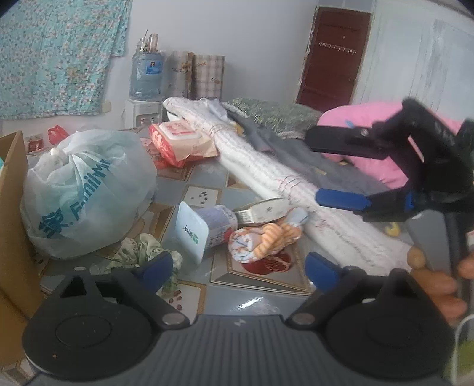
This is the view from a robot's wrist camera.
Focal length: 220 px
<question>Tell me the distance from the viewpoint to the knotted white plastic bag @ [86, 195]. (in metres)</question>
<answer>0.216 m.</answer>
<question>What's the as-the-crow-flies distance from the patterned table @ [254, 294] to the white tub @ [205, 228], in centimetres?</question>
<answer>9.7 cm.</answer>
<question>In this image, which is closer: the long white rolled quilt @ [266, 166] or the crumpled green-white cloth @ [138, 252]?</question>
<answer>The crumpled green-white cloth.</answer>
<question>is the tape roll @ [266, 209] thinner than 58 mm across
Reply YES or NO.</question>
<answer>YES.</answer>
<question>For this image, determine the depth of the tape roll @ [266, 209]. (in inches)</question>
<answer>11.2 in.</answer>
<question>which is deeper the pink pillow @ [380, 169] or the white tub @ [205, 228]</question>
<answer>The pink pillow.</answer>
